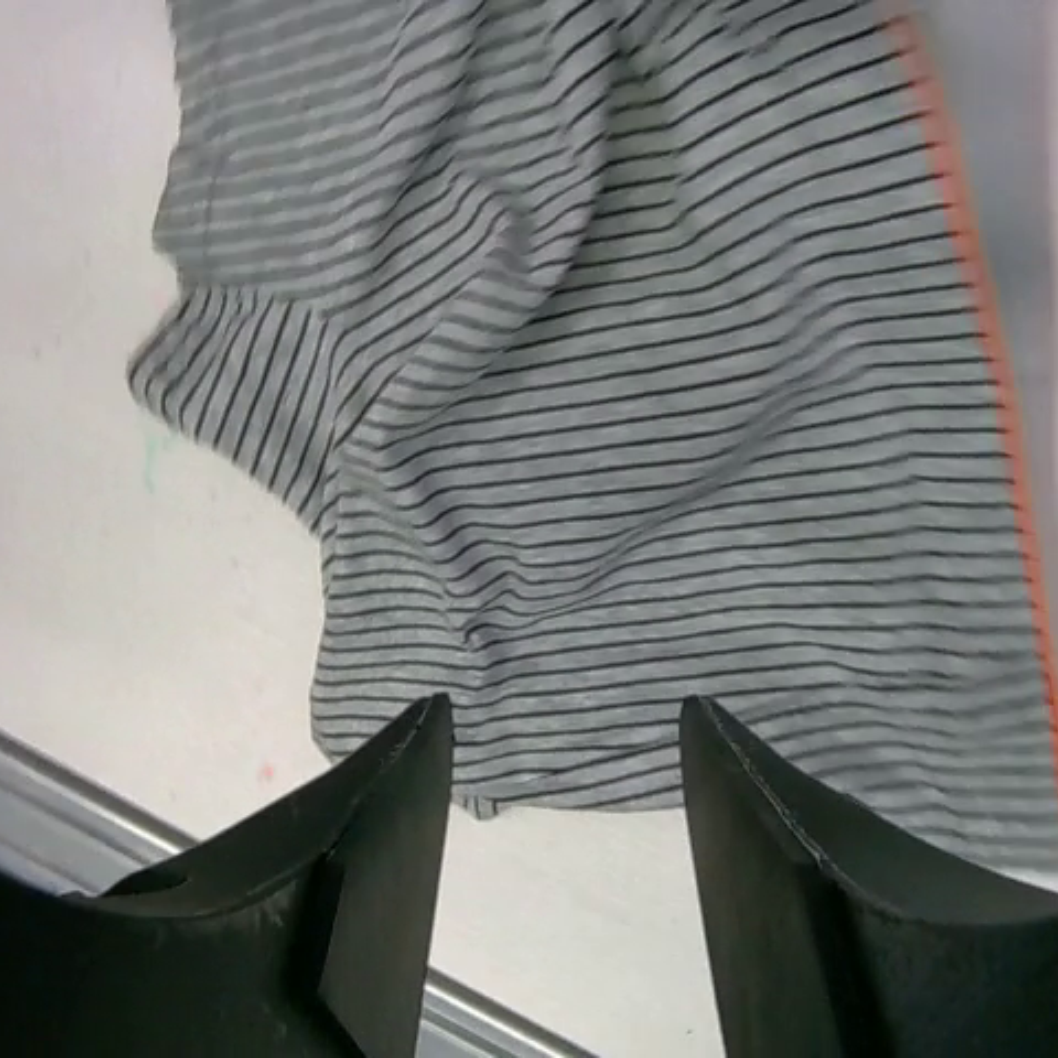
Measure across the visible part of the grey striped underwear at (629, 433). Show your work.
Real span: about 24.5 cm
Edge pixels: (184, 433), (1010, 433)
Span in pixels = 1010 - 184 = 826 px
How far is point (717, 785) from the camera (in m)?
0.110
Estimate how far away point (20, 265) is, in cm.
28.0
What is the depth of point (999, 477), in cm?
21.8
